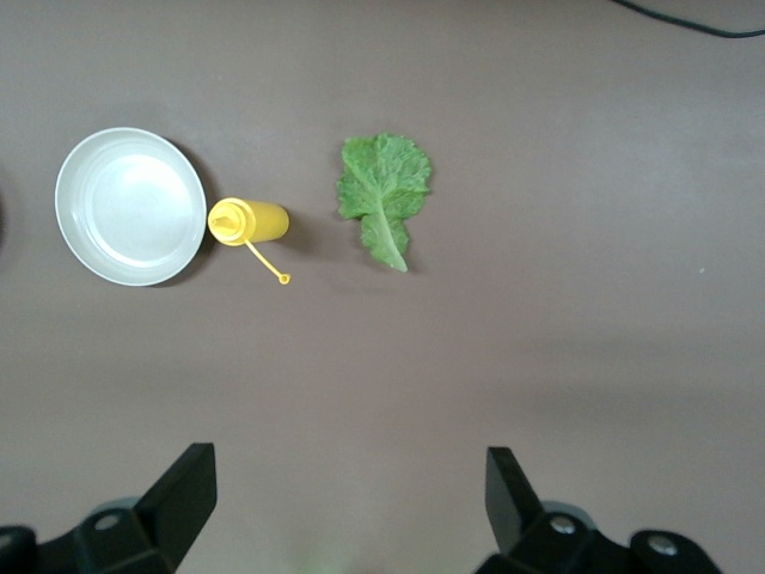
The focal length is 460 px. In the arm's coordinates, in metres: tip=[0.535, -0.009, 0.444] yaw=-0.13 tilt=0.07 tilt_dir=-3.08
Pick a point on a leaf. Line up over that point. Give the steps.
Leaf: pixel (384, 190)
Going straight down, the gripper lands at: (397, 290)
Error right in the image ≈ -0.014 m
Error up in the image ≈ 0.126 m
Image right, in the arm's axes = (cos(yaw), sin(yaw)) = (cos(-0.13), sin(-0.13)) = (0.992, -0.130)
Image up, in the arm's axes = (-sin(yaw), cos(yaw)) = (0.130, 0.992)
Move = error right × image right + error up × image up = -0.014 × (0.992, -0.130) + 0.126 × (0.130, 0.992) = (0.002, 0.127) m
New position = tip + move = (0.535, -0.009) + (0.002, 0.127) = (0.537, 0.118) m
Distance to move = √(0.002² + 0.127²) = 0.127 m
Lined up to begin with (within 0.02 m)? 0.127 ≥ 0.02, so no
